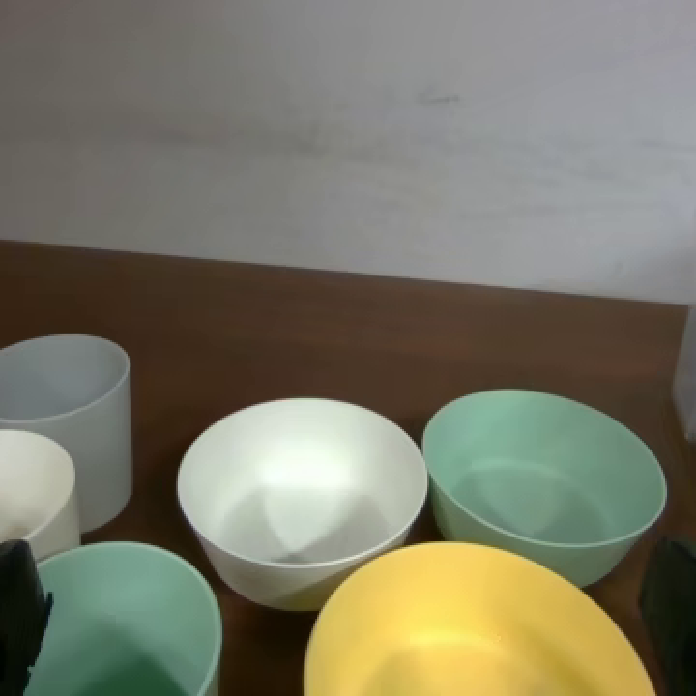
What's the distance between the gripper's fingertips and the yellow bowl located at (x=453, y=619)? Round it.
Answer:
0.19 m.
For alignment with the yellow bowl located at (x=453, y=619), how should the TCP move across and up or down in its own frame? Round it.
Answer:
Right by 0.04 m / down by 0.15 m.
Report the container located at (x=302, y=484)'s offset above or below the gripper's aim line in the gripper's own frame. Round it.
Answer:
Down by 0.15 m.
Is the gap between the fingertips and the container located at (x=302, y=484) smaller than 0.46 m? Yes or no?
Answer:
Yes.
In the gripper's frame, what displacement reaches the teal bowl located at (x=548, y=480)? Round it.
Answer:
Right by 0.12 m / down by 0.16 m / forward by 0.23 m.
